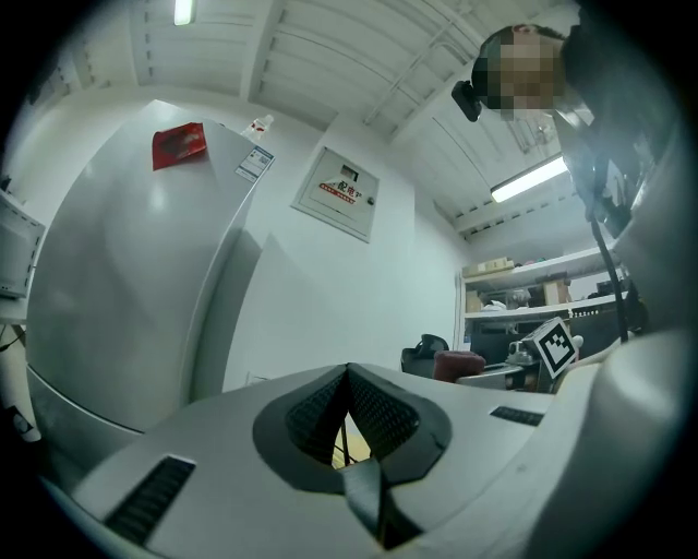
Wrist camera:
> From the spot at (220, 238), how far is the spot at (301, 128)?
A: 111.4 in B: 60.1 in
B
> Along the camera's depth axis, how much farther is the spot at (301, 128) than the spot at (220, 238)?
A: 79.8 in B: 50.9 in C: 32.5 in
C
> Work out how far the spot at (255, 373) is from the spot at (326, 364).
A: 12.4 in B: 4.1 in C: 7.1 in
A
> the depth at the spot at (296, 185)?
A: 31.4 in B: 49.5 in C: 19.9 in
A
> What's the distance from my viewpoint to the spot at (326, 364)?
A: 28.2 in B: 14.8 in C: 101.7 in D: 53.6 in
A
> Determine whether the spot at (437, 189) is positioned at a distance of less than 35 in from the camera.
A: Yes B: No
B
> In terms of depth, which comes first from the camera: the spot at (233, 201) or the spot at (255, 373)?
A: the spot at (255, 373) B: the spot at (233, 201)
B
